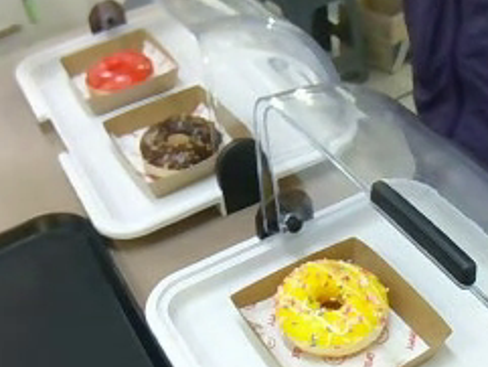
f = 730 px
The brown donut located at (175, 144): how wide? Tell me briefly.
The width of the brown donut located at (175, 144) is 8.7 cm.
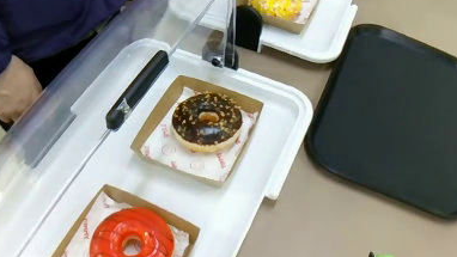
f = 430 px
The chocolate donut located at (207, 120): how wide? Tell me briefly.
The width of the chocolate donut located at (207, 120) is 9.2 cm.
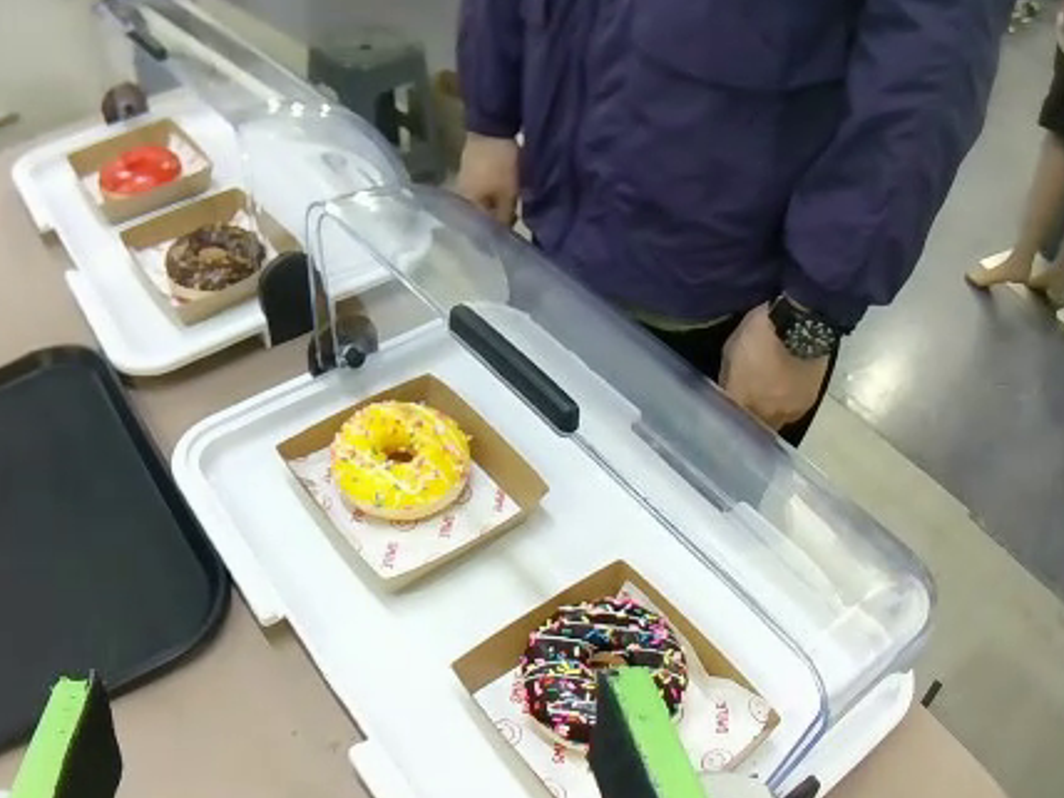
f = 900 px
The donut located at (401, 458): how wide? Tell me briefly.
The width of the donut located at (401, 458) is 9.2 cm.
